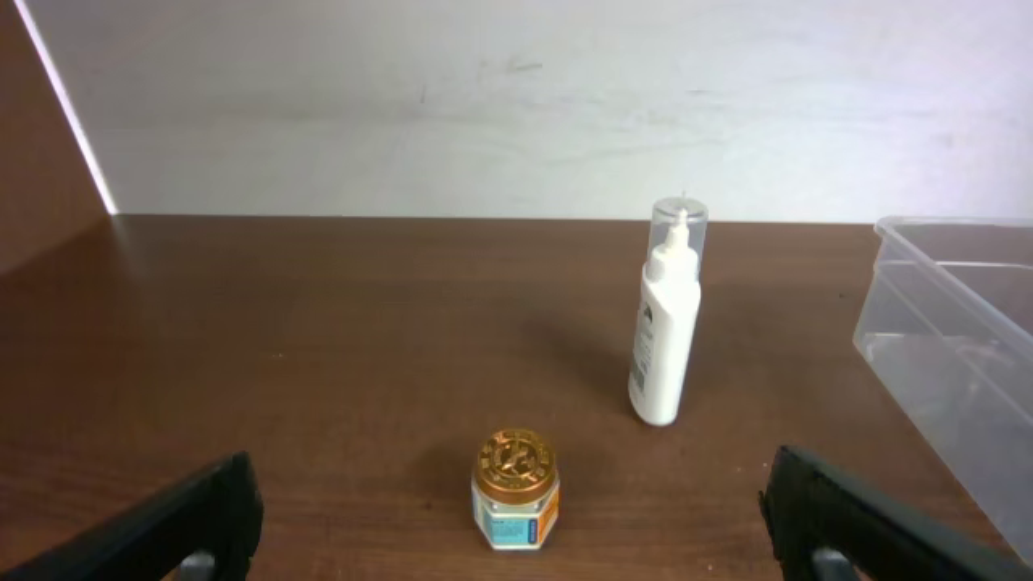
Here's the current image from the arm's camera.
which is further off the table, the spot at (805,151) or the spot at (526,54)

the spot at (526,54)

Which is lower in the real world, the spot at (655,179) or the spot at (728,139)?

the spot at (655,179)

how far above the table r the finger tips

17.5 centimetres

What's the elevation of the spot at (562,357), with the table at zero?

0.0 centimetres

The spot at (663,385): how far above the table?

3.6 centimetres

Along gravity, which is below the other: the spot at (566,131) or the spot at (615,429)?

the spot at (615,429)

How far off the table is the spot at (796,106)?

13.4 centimetres

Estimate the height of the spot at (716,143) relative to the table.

9.4 centimetres

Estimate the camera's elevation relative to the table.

25.3 centimetres

